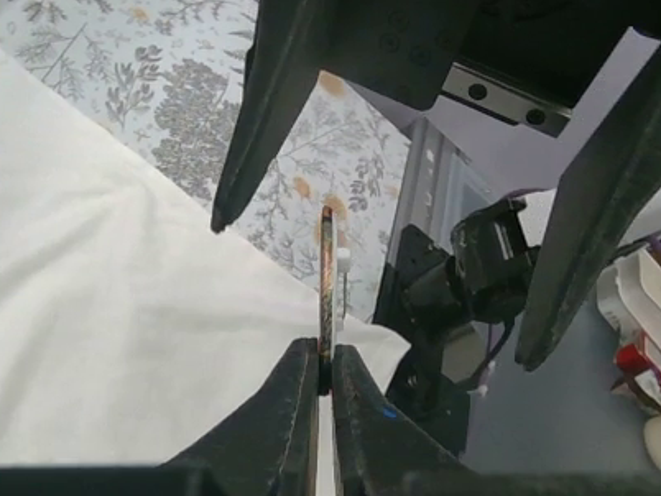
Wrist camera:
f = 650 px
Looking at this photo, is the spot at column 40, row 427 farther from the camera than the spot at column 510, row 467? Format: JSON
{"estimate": false}
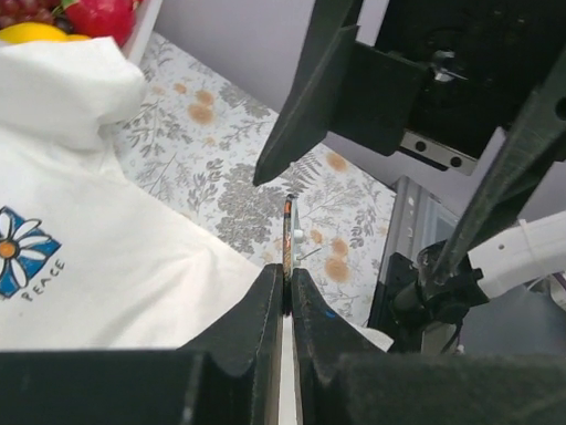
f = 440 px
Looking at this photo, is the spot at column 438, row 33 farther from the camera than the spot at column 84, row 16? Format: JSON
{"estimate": false}
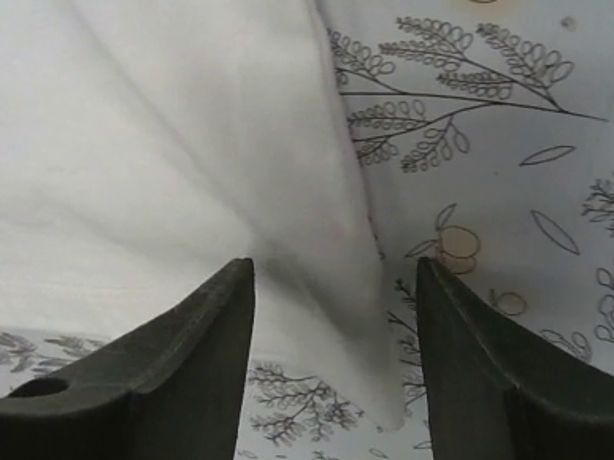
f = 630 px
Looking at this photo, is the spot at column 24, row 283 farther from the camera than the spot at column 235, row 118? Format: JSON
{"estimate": true}
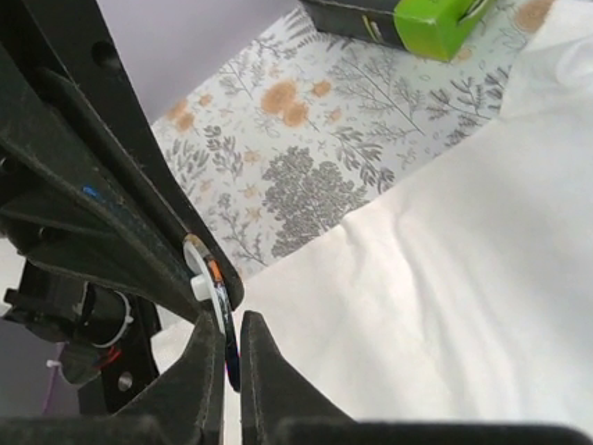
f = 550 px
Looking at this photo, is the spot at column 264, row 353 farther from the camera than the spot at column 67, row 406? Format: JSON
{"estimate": false}
